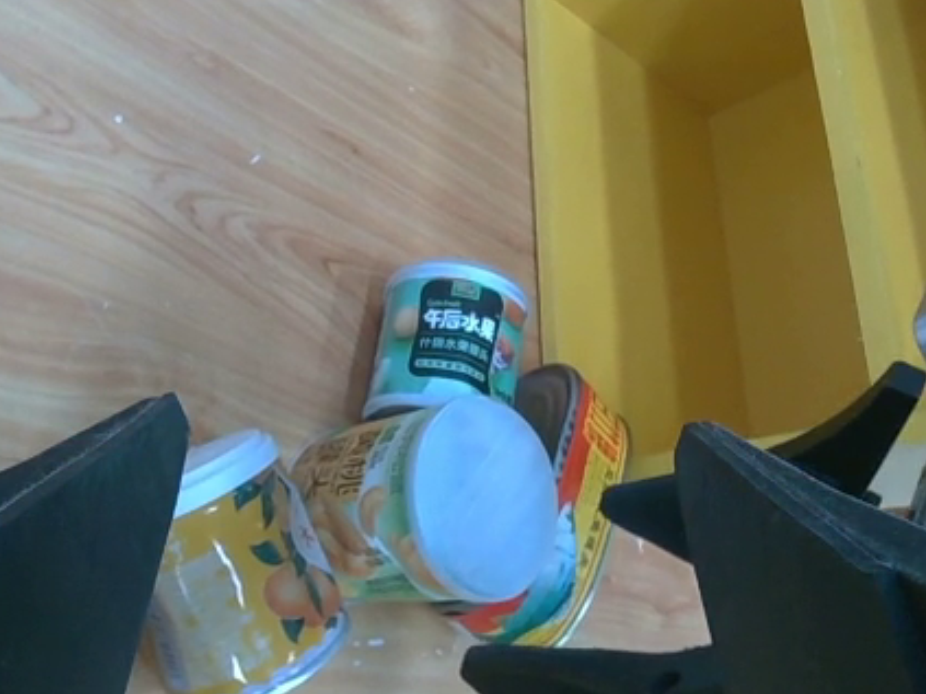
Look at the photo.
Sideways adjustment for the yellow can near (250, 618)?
5.5 cm to the left.
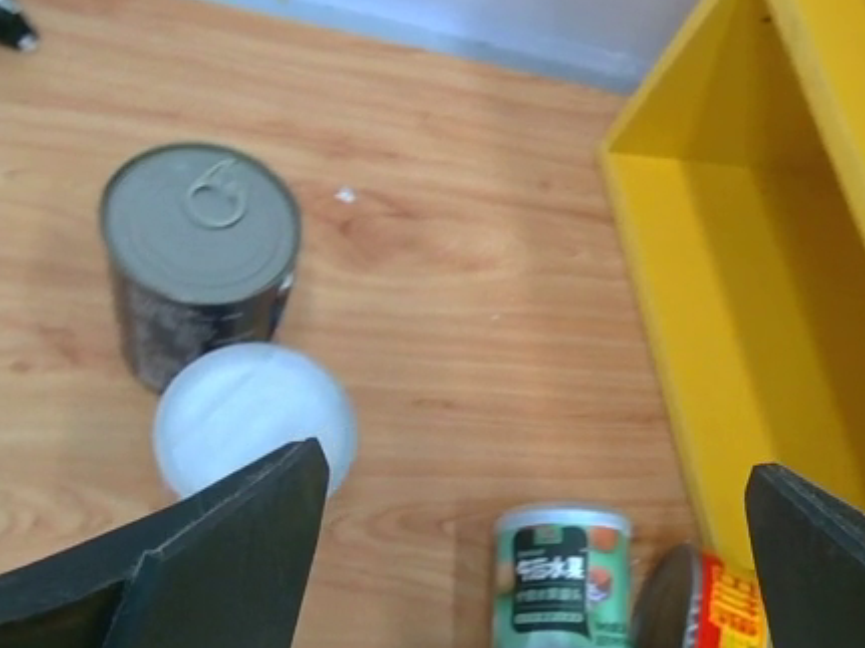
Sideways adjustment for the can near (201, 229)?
13.6 cm to the left.
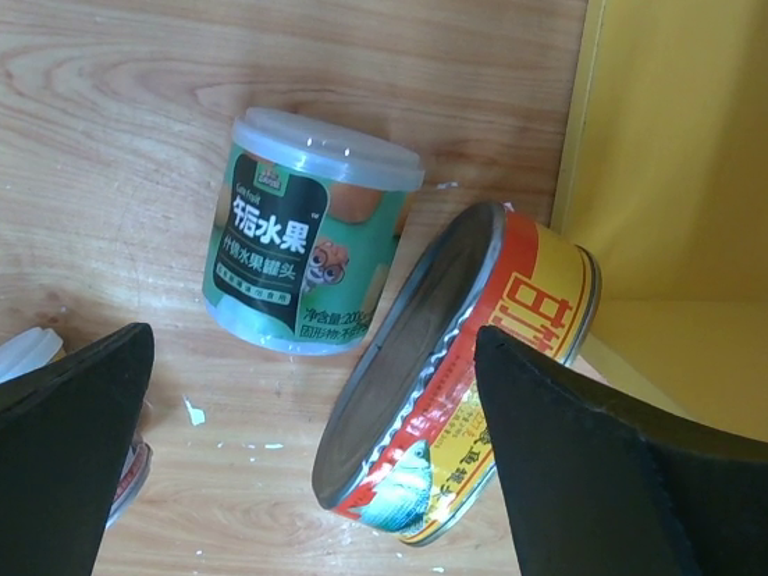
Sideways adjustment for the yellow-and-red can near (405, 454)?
3.2 cm to the right.
